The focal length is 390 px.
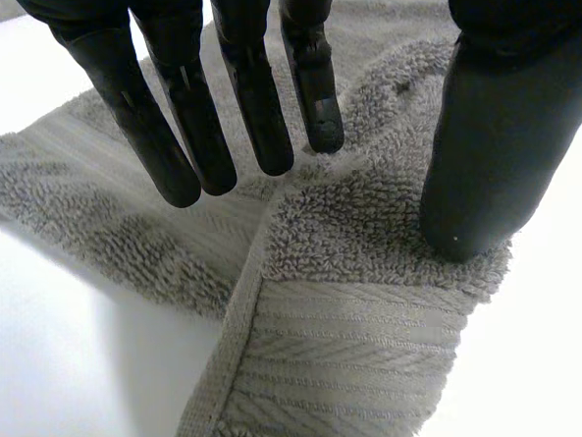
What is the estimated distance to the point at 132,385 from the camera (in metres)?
0.16

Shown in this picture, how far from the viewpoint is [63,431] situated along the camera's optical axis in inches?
5.85

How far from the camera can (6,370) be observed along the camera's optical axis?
0.17 metres

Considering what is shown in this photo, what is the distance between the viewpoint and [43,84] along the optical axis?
14.34 inches

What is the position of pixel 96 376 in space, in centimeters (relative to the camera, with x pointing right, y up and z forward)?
(-8.1, -6.6, 16.1)

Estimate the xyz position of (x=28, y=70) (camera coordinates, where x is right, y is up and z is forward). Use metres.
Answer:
(-0.266, 0.151, 0.396)

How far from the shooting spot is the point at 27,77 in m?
0.38

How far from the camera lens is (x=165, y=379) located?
0.16 meters

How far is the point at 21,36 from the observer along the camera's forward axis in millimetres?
480

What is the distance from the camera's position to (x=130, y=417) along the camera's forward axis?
0.15 metres

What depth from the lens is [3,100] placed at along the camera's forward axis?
1.167 feet
